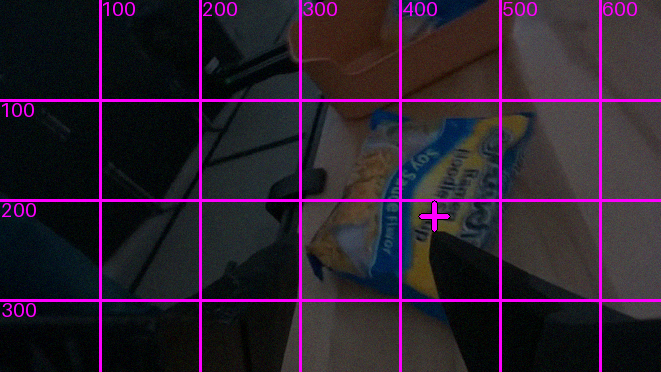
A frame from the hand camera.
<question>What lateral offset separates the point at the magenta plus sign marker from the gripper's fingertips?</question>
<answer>right by 4.6cm</answer>
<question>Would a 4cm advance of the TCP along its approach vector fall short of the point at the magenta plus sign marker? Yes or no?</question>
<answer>yes</answer>
